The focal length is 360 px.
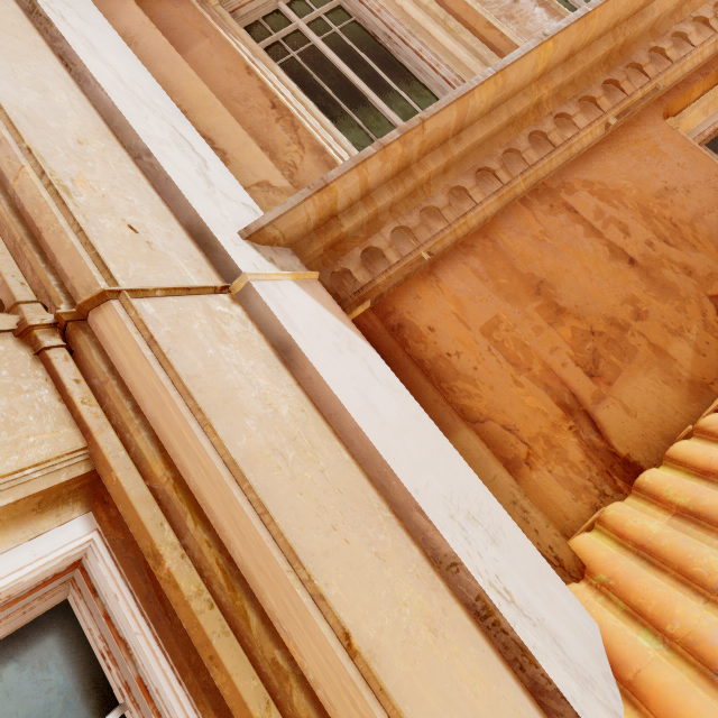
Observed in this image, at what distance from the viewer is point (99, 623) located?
100 centimetres

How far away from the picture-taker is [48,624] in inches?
38.9

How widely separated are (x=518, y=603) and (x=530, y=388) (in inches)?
47.6

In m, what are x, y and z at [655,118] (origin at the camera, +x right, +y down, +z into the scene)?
(2.23, -1.81, 2.70)

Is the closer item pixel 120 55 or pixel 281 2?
pixel 120 55

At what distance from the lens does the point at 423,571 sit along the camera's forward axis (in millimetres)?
1312

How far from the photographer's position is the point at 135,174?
5.78 feet

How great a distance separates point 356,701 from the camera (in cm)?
93

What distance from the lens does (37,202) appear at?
132cm

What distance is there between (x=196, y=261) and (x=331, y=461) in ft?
3.53

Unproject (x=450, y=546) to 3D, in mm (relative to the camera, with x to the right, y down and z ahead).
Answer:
(344, 707, 1351)

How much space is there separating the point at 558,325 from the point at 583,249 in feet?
1.96

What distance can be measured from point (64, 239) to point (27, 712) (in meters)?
1.37

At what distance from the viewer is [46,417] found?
1.03m

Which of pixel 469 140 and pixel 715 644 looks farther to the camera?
pixel 469 140

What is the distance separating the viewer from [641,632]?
1.53m

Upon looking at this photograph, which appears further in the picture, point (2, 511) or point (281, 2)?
point (281, 2)

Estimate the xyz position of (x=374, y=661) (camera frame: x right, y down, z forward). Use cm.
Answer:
(4, 85, 101)

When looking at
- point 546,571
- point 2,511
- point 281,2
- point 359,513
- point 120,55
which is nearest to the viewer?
point 2,511

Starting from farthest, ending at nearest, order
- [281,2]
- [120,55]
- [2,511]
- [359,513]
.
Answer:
[281,2] → [120,55] → [359,513] → [2,511]

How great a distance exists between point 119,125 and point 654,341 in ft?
11.0

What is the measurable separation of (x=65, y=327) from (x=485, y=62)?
348 centimetres

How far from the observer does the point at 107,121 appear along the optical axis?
1.90 m
